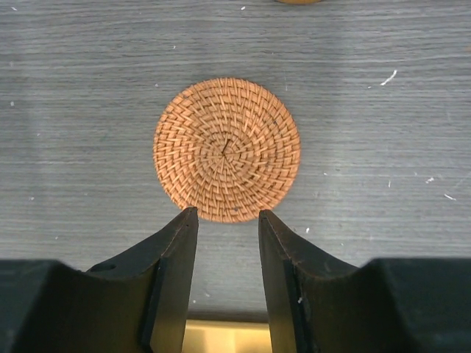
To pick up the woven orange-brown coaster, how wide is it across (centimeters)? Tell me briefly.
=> 9.9 centimetres wide.
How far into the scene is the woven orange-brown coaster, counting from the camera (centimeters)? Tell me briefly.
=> 19.4 centimetres or so.
